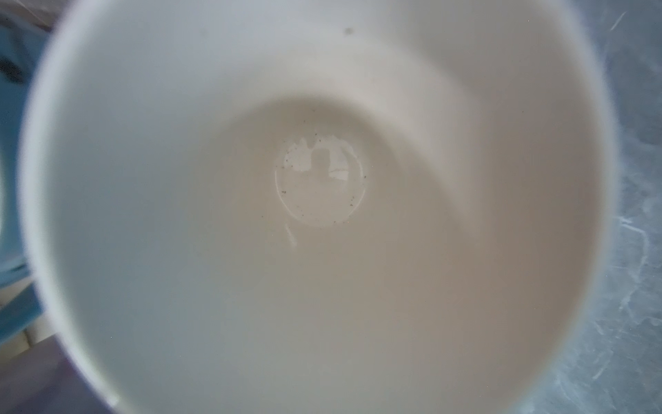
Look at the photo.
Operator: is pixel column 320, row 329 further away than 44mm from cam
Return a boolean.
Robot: true
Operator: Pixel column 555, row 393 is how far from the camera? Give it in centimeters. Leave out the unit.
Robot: 19.5
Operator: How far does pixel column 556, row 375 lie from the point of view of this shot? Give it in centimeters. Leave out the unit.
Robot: 19.1
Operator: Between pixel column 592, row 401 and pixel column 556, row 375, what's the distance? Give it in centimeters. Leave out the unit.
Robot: 4.2
